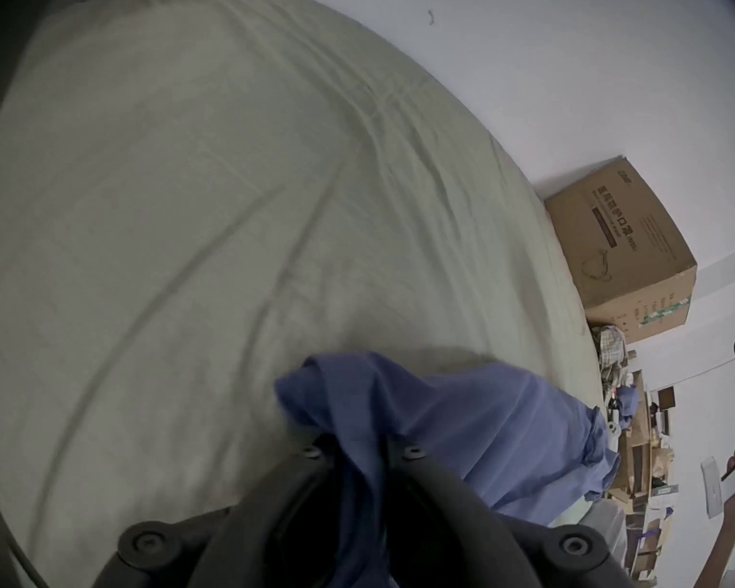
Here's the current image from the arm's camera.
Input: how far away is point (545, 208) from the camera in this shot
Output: 1.04m
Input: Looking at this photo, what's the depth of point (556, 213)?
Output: 1.01m
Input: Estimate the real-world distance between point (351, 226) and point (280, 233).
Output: 0.05m
